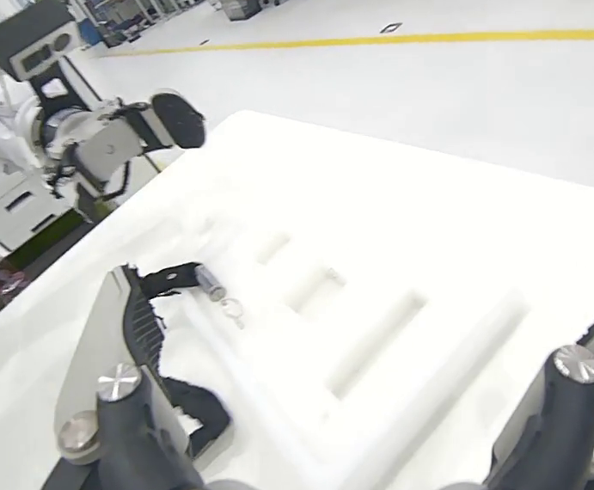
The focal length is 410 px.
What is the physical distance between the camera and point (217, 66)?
11.949 feet

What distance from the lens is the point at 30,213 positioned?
185.0 cm

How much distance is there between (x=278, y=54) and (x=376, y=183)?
9.854 ft

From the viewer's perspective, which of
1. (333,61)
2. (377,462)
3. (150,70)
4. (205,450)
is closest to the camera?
(377,462)

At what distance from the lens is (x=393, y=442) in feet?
0.82

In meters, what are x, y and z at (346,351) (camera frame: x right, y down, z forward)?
(0.035, 0.082, 0.311)

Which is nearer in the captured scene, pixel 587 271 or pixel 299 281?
pixel 587 271

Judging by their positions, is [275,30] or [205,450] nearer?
[205,450]

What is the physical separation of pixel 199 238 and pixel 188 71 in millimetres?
3790

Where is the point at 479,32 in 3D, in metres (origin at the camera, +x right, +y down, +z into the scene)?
(0.908, -1.091, 1.959)

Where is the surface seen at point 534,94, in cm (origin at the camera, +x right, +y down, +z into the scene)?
(87.3, -56.4, 141.1)

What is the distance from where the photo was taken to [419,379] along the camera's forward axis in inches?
10.37

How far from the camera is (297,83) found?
254.9 centimetres

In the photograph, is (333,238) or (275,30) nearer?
(333,238)

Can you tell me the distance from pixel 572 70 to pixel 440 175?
1.46 m

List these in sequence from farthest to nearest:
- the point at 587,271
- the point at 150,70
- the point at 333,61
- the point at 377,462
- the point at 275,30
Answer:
1. the point at 150,70
2. the point at 275,30
3. the point at 333,61
4. the point at 587,271
5. the point at 377,462

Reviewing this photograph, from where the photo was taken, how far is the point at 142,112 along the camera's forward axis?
0.39m

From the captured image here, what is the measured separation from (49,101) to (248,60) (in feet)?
10.72

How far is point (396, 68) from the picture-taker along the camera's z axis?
2.08 meters

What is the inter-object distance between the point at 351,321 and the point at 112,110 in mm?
297

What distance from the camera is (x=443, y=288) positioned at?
11.92 inches

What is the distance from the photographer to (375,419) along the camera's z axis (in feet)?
0.86

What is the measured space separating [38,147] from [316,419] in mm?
371
